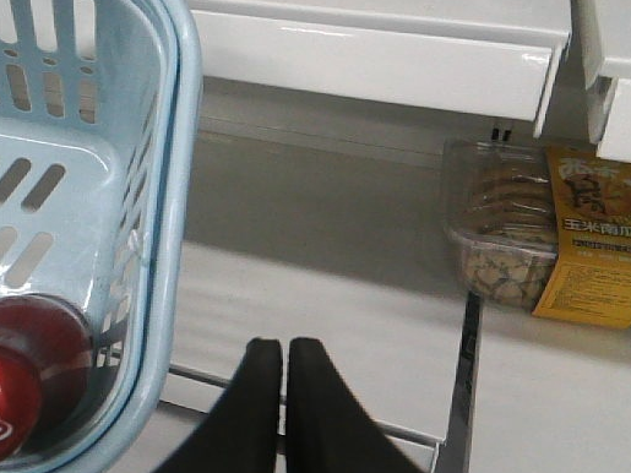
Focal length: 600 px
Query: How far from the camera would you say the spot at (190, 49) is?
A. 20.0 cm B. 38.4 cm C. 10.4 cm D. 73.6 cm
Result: A.
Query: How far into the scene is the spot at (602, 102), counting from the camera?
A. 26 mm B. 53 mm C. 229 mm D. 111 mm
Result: C.
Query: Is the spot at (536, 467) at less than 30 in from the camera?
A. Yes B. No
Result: A.
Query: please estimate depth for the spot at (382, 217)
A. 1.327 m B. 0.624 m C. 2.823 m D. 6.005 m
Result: B.
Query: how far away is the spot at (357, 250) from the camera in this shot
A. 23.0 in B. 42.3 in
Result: A.
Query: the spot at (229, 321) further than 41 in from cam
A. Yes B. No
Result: B.
